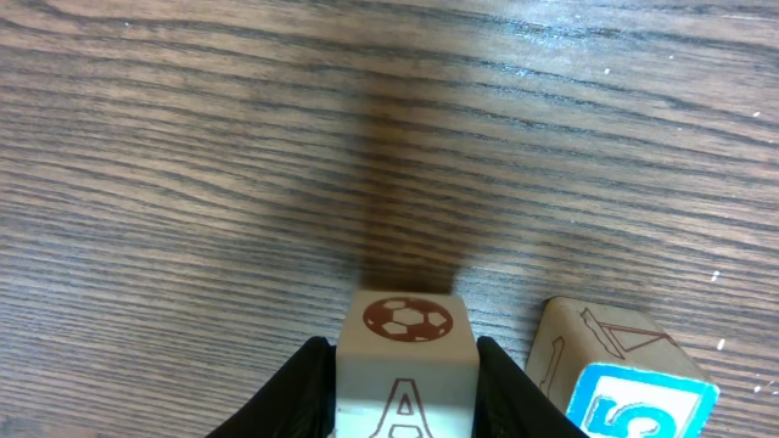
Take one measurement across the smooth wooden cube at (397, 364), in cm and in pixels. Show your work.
Physical size ≈ 2.9 cm
Endpoints: (336, 364), (478, 366)
Size in pixels = √((478 − 336)² + (366 − 364)²) = 142 px
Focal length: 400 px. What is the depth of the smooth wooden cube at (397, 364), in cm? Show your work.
Distance from the camera = focal length × physical size / size in pixels = 400 × 2.9 / 142 = 8.2 cm
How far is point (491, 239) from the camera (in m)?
0.112
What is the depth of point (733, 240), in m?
0.105
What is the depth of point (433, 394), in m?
0.082
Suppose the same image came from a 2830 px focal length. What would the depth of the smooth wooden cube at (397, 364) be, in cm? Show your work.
Distance from the camera = focal length × physical size / size in pixels = 2830 × 2.9 / 142 = 57.8 cm
